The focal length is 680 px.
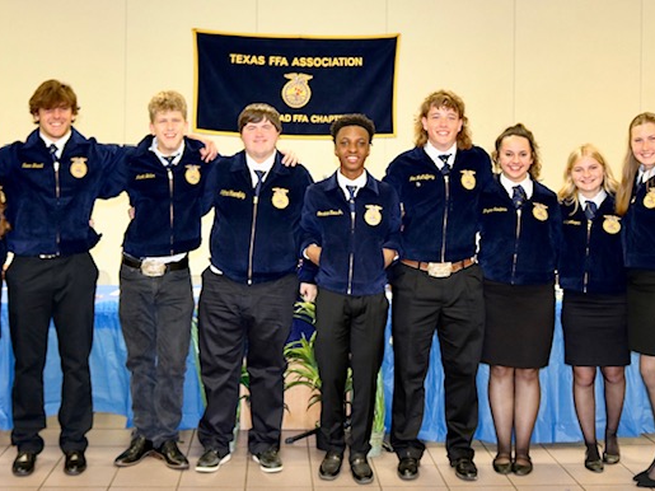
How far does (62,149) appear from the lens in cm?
280

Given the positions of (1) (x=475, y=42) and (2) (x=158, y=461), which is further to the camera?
(1) (x=475, y=42)

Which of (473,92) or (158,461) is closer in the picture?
(158,461)

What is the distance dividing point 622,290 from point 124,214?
148 inches

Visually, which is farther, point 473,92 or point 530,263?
point 473,92

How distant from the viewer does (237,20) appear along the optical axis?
5244mm

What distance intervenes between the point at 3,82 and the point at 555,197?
4.24 m

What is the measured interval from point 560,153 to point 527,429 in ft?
10.5

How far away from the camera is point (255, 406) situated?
2.95 m

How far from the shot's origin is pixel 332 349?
9.20ft

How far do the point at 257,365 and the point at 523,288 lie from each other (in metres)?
1.16

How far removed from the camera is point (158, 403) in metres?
2.94

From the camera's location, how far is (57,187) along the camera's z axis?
2.77 metres

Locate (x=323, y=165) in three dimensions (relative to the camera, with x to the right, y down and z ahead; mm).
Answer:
(-31, -637, 5473)

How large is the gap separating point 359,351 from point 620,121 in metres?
3.78

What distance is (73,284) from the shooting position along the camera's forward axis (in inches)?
110

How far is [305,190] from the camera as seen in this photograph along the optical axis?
114 inches

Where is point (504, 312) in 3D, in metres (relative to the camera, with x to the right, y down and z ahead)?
(0.73, 0.28, 2.85)

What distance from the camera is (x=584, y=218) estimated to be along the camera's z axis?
9.61 ft

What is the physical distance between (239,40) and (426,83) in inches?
59.0

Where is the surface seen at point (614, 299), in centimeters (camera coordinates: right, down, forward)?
(122, 23, 293)
